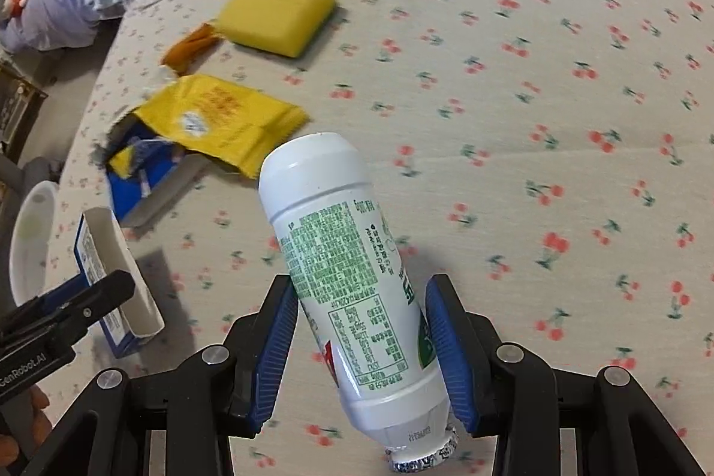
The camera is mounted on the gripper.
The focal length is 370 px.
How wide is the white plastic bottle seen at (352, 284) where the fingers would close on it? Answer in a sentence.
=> The width of the white plastic bottle seen at (352, 284) is 3.2 centimetres.
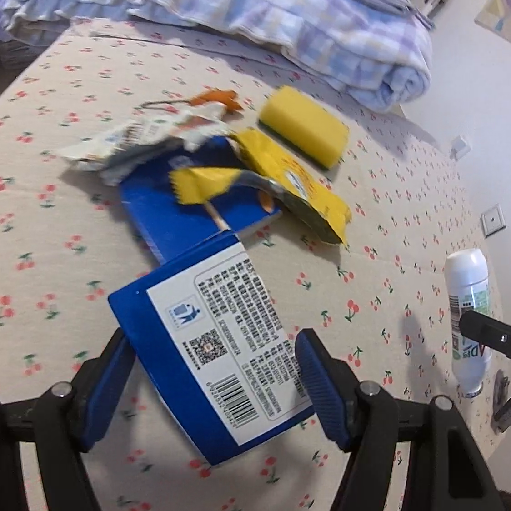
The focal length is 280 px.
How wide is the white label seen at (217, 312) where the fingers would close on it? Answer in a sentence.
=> The width of the white label seen at (217, 312) is 3.9 centimetres.
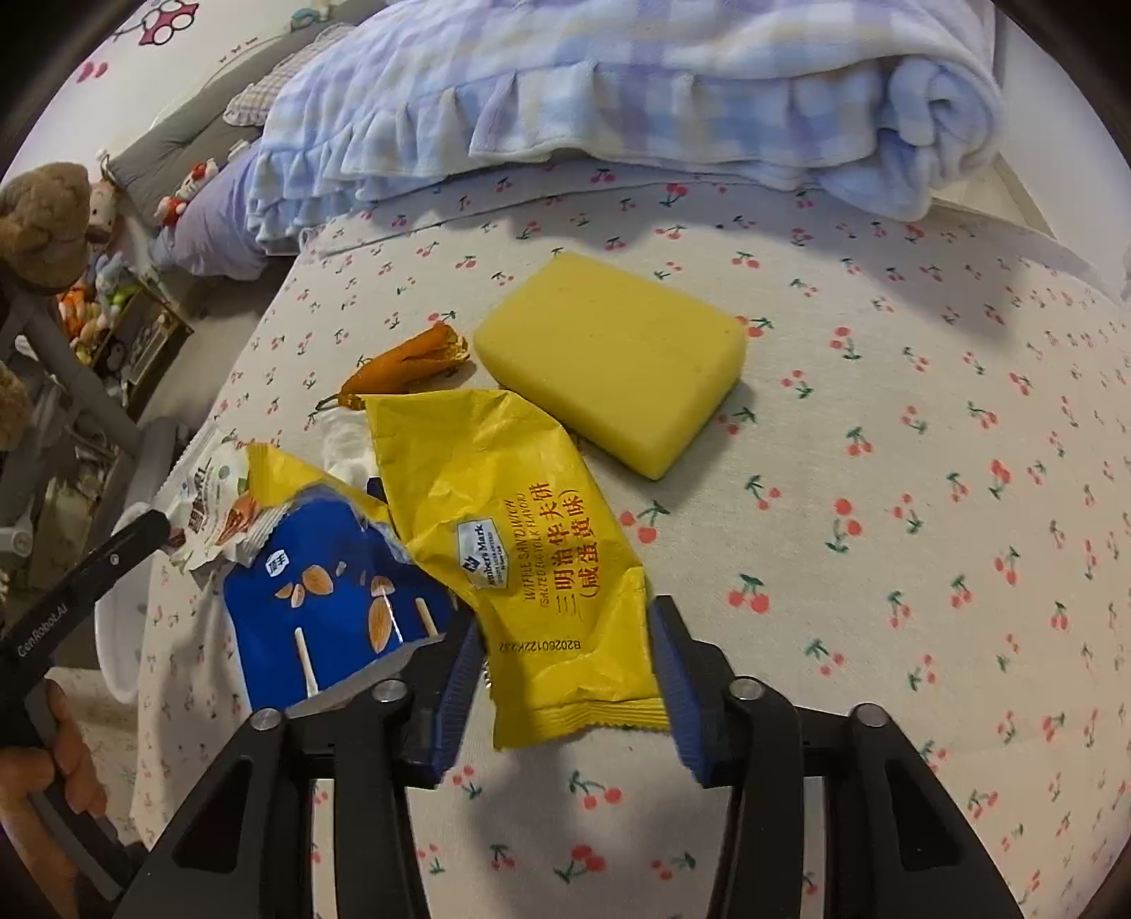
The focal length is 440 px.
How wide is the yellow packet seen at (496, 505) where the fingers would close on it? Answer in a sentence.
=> The width of the yellow packet seen at (496, 505) is 4.9 centimetres.
